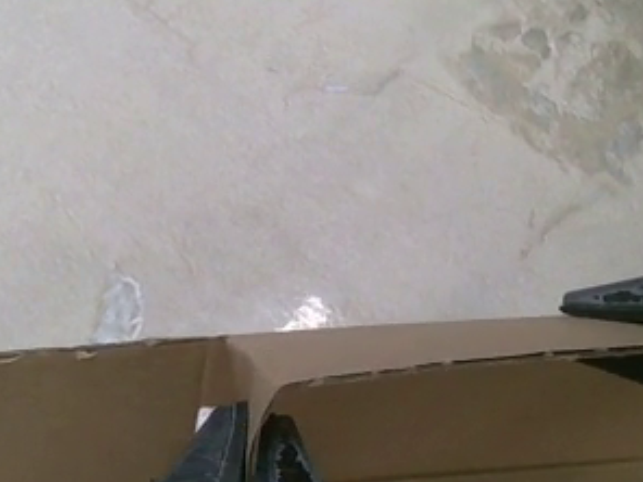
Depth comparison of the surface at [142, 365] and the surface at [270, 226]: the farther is the surface at [270, 226].
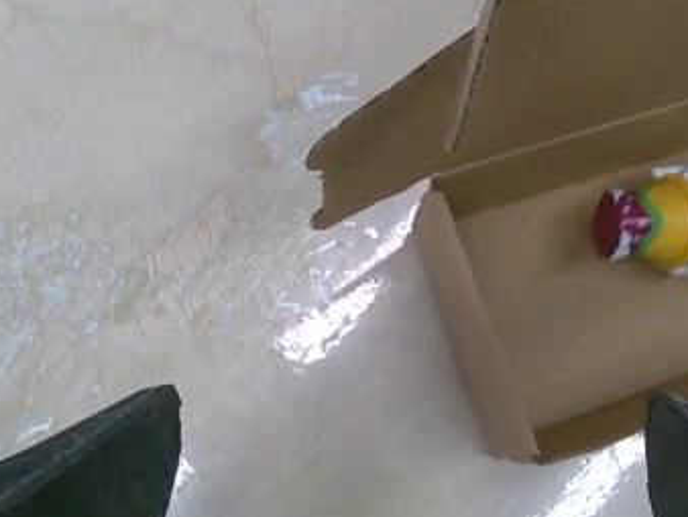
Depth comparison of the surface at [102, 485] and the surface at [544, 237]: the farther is the surface at [544, 237].
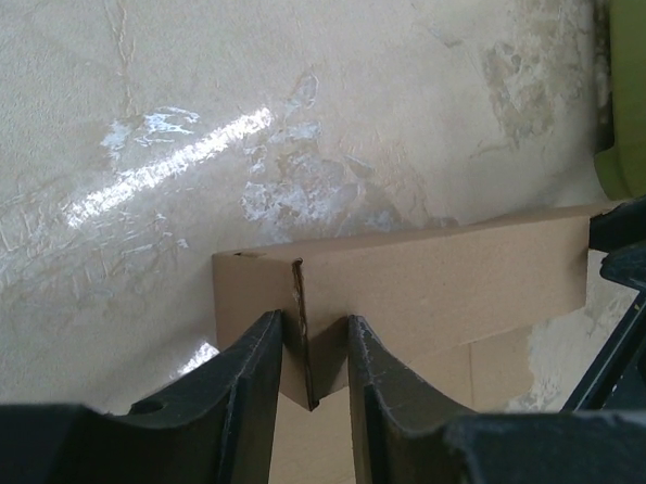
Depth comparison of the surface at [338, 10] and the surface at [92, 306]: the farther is the surface at [338, 10].
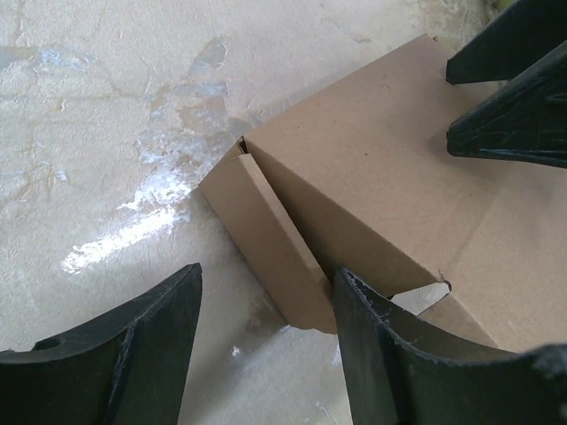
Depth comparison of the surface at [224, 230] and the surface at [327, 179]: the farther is the surface at [224, 230].
